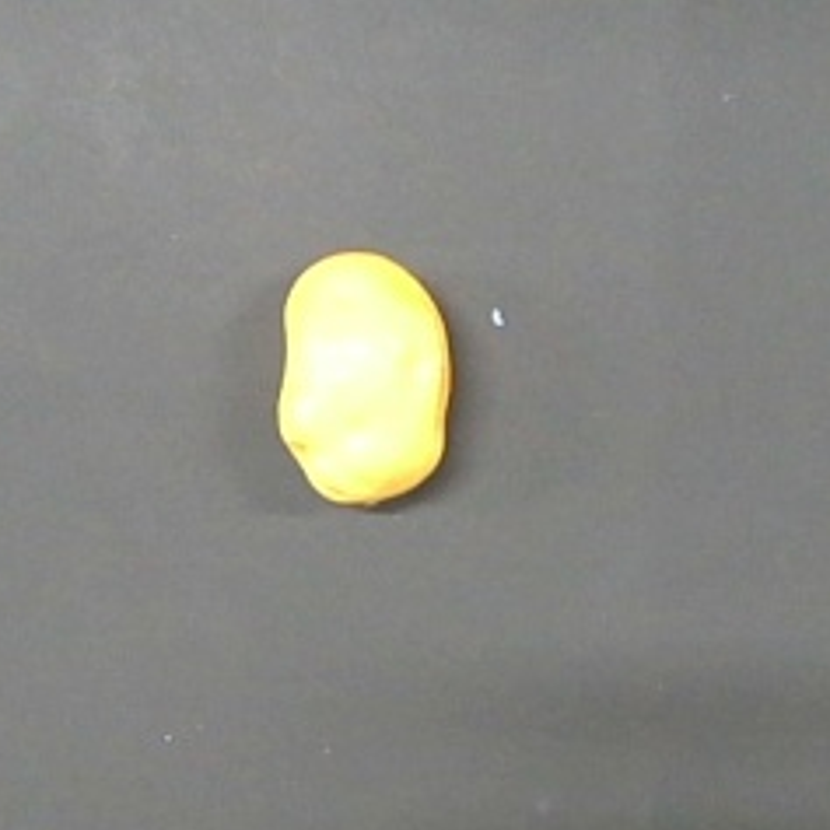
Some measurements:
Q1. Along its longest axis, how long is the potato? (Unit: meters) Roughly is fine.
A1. 0.09

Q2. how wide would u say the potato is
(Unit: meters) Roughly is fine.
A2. 0.06

